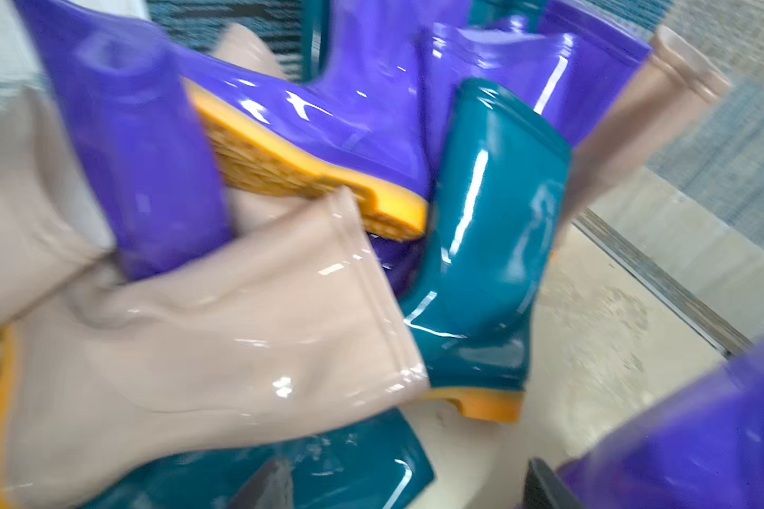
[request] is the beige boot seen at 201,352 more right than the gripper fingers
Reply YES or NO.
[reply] NO
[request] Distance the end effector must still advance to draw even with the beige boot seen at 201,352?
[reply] 13.4 cm
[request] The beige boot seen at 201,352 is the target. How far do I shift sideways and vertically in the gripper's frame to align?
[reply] left: 14.1 cm, down: 6.7 cm
